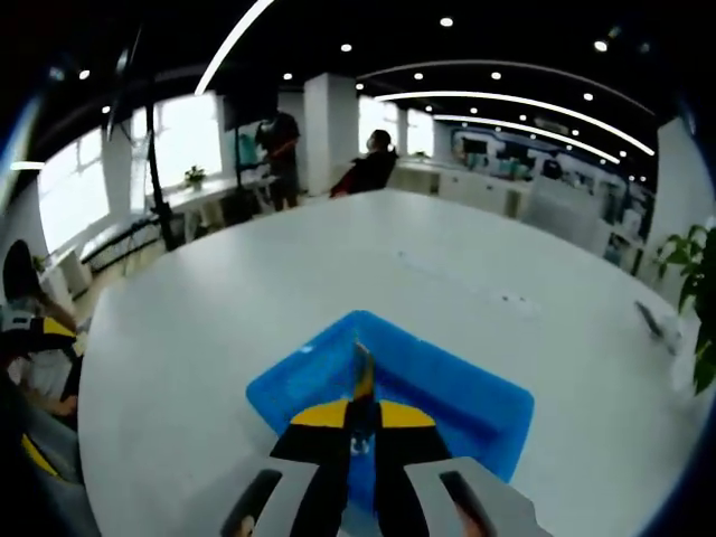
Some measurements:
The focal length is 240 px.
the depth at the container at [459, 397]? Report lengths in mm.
It's about 165mm away.
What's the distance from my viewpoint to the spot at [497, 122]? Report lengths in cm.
384.7cm from the camera.
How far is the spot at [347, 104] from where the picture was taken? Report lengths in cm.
About 303.0cm from the camera.
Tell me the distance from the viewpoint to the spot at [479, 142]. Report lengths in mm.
About 3770mm from the camera.
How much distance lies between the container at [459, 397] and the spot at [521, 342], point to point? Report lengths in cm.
Best guess: 13.9cm.
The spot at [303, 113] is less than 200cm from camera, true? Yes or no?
no
